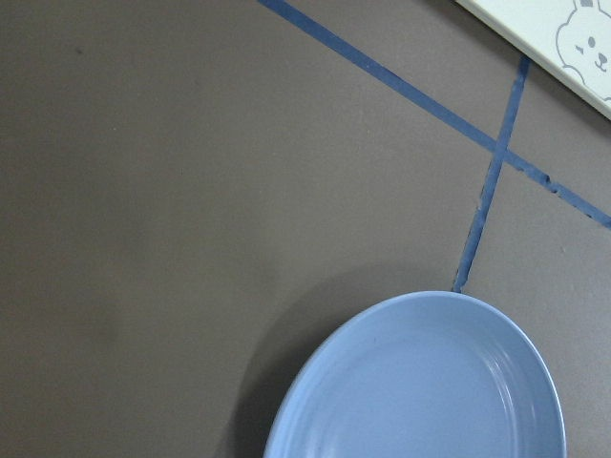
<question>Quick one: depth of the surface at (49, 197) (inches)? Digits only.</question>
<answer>8.0</answer>
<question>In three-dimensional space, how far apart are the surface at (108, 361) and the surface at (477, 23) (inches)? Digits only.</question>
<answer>12.4</answer>
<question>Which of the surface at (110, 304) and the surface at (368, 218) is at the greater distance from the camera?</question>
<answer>surface at (368, 218)</answer>
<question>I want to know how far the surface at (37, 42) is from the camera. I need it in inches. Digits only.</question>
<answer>8.2</answer>
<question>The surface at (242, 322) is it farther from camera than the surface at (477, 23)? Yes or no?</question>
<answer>No</answer>
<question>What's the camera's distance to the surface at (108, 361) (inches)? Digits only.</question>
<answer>8.2</answer>
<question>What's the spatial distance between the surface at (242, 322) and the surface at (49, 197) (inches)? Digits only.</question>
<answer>4.3</answer>
